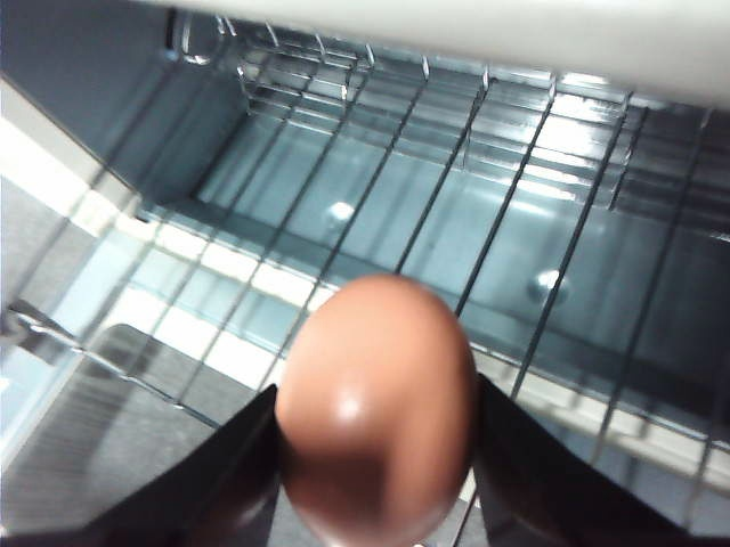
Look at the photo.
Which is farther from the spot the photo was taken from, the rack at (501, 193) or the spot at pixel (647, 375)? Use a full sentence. Comparing the spot at pixel (647, 375) and the rack at (501, 193), the more distant object is the rack at (501, 193).
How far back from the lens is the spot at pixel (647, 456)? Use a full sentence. The distance between the lens and the spot at pixel (647, 456) is 17.0 cm.
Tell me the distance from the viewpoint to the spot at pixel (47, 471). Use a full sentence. The camera sees the spot at pixel (47, 471) at a depth of 24.3 cm.
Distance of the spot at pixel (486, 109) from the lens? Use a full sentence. The spot at pixel (486, 109) appears at a camera distance of 23.7 cm.
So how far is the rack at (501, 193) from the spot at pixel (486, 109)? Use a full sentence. The rack at (501, 193) and the spot at pixel (486, 109) sit about 4.0 cm from each other.
